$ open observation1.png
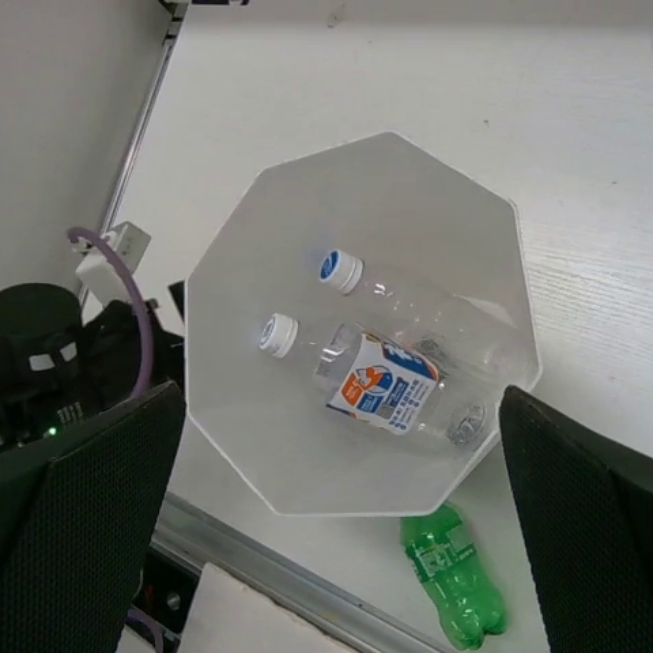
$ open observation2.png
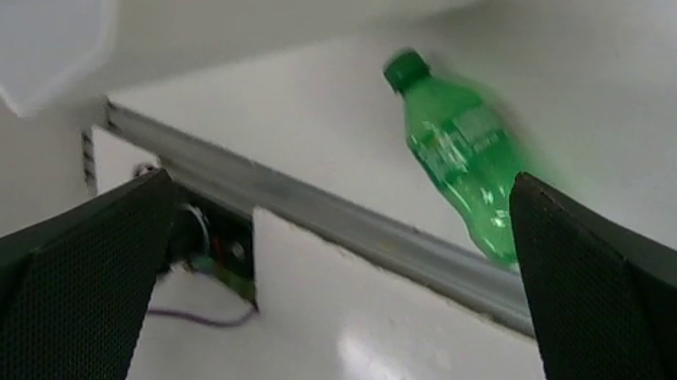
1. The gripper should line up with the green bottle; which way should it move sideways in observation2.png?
Right
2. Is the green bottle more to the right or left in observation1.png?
Right
